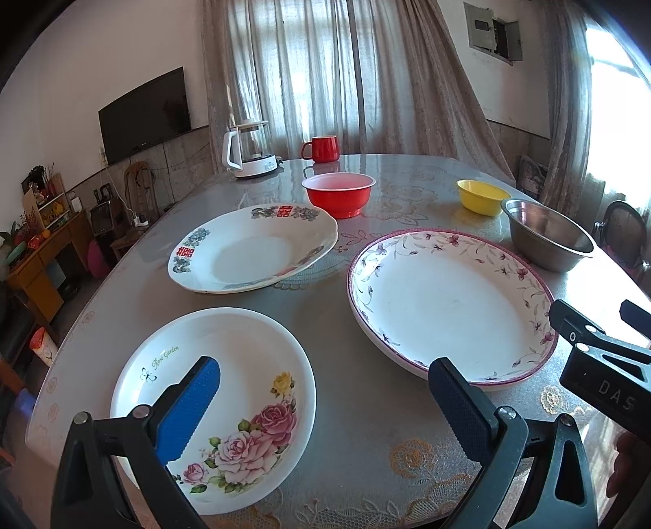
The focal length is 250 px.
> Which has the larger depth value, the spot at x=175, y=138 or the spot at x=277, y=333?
The spot at x=175, y=138.
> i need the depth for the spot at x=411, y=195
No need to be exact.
452 mm.
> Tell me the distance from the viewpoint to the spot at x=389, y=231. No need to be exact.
332 mm.
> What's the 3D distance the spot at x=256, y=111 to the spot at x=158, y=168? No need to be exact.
998 mm.
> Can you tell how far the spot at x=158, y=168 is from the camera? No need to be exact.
1673 mm.
